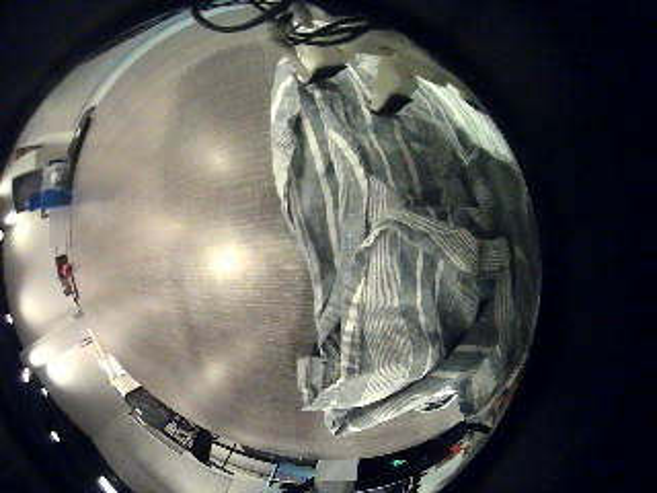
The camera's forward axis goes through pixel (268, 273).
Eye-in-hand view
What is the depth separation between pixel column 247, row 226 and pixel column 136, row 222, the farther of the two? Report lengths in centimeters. Looks like 3 centimeters.
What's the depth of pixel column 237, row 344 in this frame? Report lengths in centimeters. Close to 10 centimeters.
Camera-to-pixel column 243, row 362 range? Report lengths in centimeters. Close to 10 centimeters.
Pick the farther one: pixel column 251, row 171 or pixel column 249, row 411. The farther one is pixel column 249, row 411.
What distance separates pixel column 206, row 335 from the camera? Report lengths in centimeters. 11 centimeters from the camera.
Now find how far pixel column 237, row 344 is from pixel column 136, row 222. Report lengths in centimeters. My estimate is 13 centimeters.
